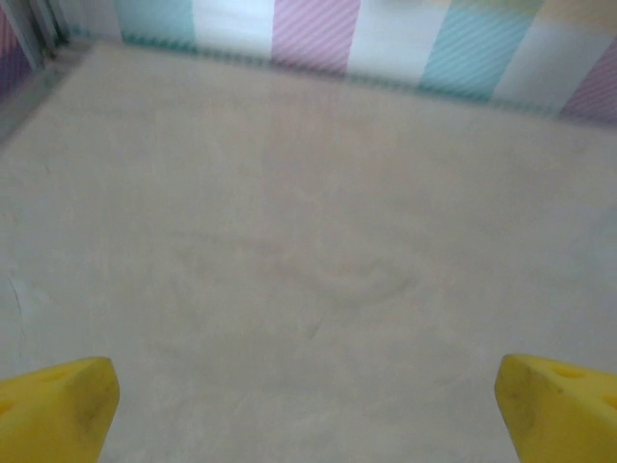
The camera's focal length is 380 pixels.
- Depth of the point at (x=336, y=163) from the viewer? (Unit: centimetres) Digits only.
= 32.9
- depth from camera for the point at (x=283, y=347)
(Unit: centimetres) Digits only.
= 22.5
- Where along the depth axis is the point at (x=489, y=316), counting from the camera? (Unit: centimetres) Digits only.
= 25.5
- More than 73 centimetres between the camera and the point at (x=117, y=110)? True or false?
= False.
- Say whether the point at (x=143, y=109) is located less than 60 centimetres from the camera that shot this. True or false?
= True.
